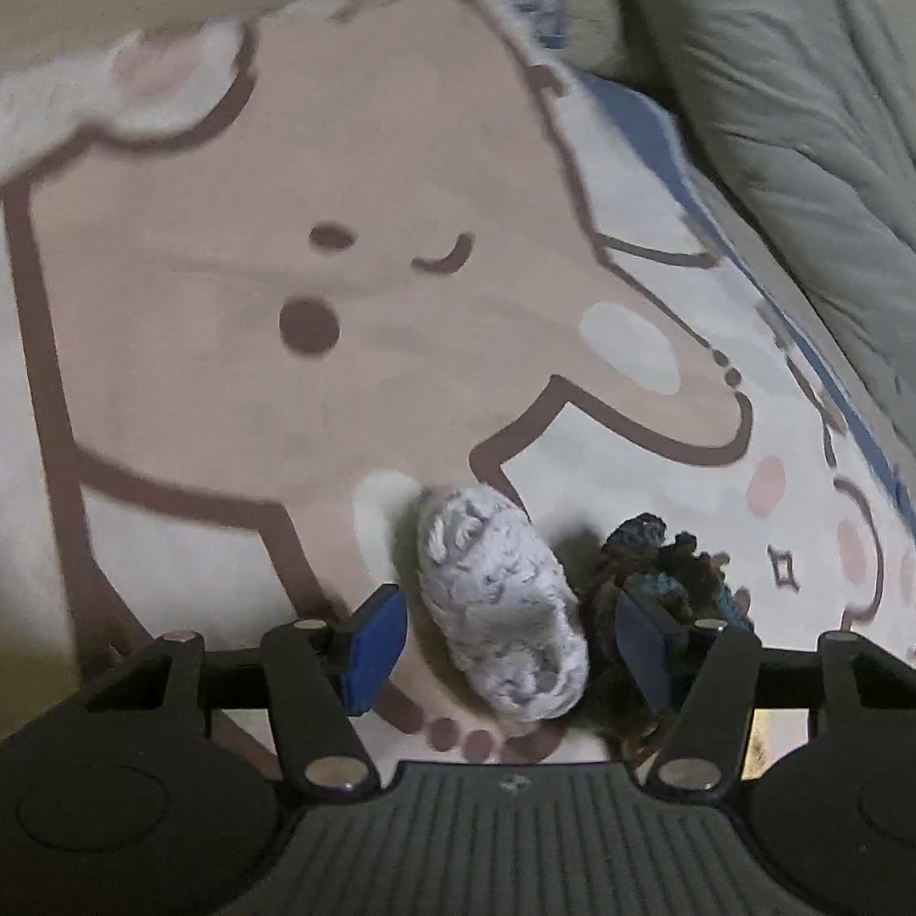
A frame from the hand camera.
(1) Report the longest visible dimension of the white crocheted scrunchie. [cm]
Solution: 8.2cm
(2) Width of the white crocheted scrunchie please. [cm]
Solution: 4.3cm
